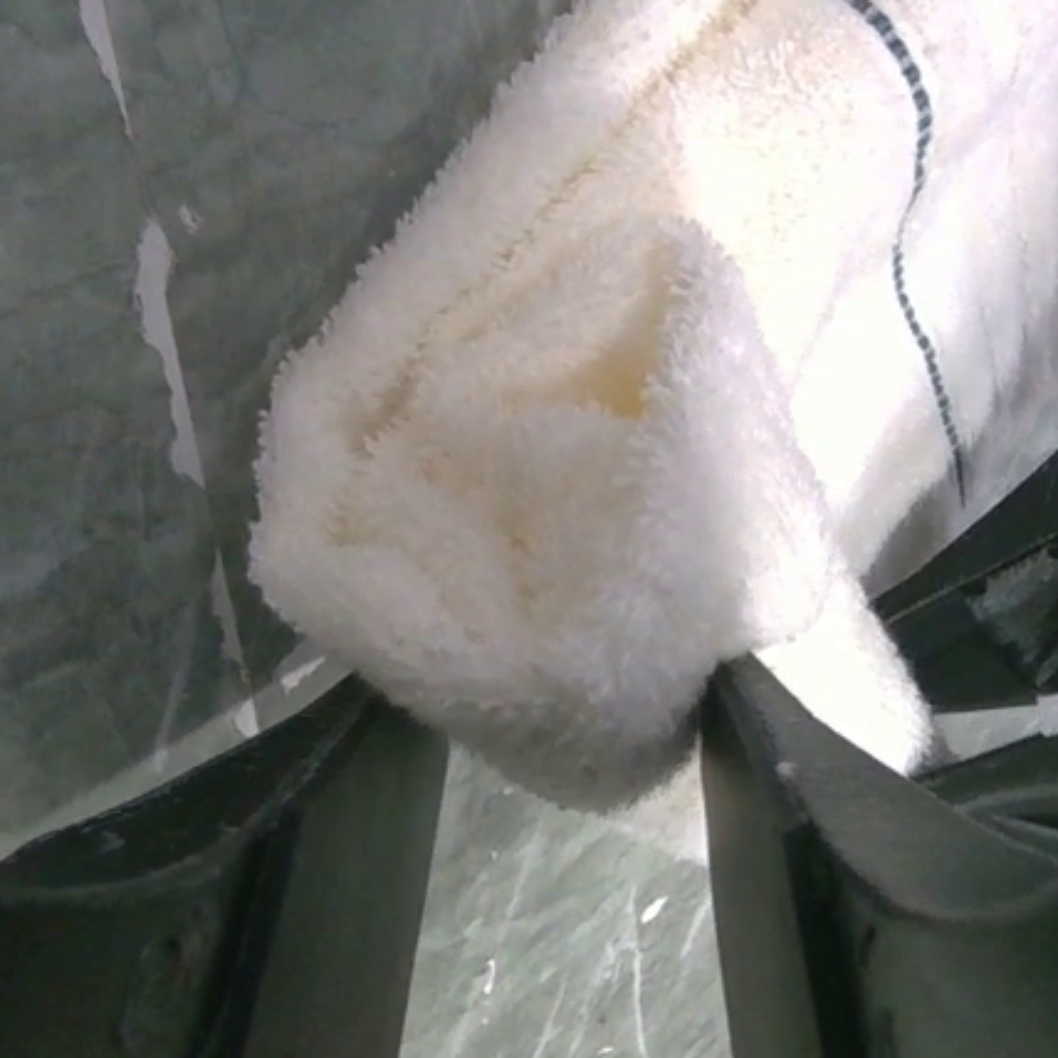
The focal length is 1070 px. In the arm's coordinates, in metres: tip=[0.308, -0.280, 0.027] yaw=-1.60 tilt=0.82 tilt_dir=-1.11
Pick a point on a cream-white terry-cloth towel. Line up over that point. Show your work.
Cream-white terry-cloth towel: at (643, 381)
Spot straight below the gripper: (466, 577)
Error right in the picture: about -0.002 m
Error up in the picture: about 0.046 m
Picture right, in the arm's axes = (cos(yaw), sin(yaw)) = (cos(-1.60), sin(-1.60)) = (-0.029, -1.000)
Picture up, in the arm's axes = (-sin(yaw), cos(yaw)) = (1.000, -0.029)
Move = error right * picture right + error up * picture up = -0.002 * (-0.029, -1.000) + 0.046 * (1.000, -0.029) = (0.046, 0.001) m
Target = tip + move = (0.308, -0.280) + (0.046, 0.001) = (0.354, -0.279) m
Length of the move = sqrt(0.046^2 + 0.001^2) = 0.046 m
Lined up to begin with (within 0.02 m)? 0.046 >= 0.02, so no
